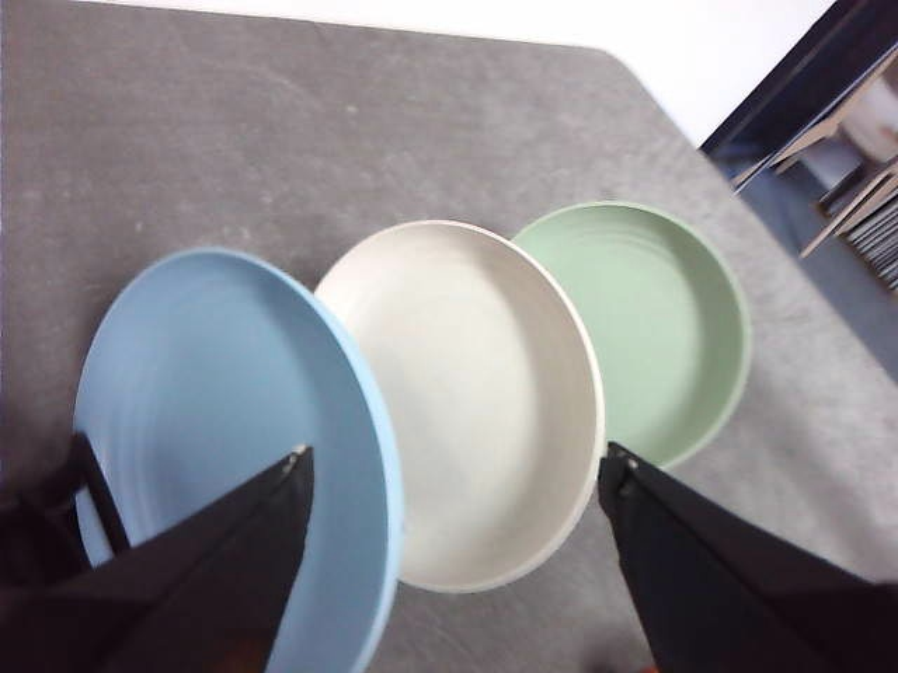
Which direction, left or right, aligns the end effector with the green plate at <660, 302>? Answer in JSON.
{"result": "right"}
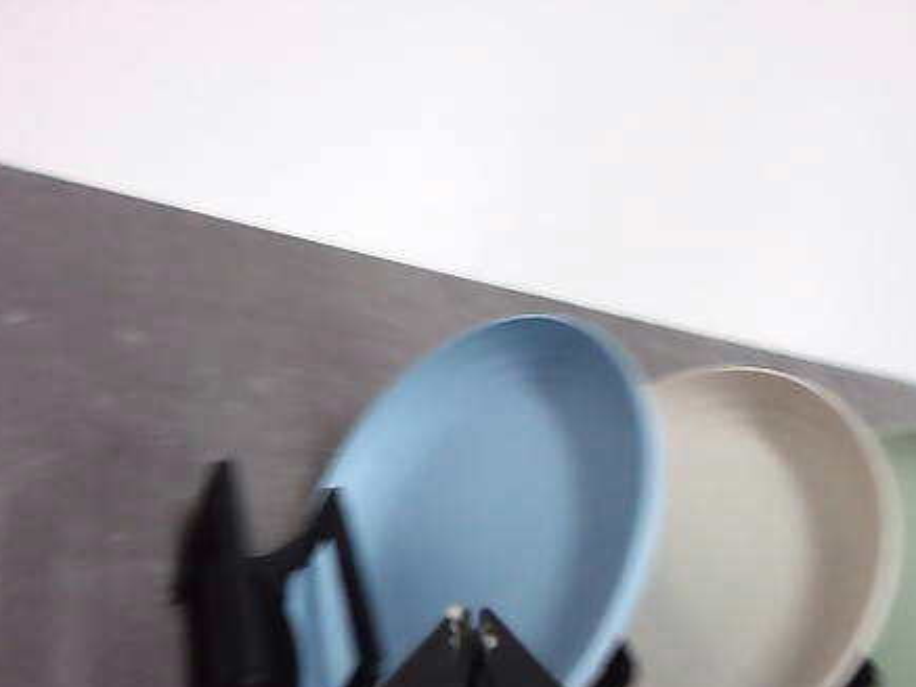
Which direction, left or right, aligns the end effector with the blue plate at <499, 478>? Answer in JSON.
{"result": "right"}
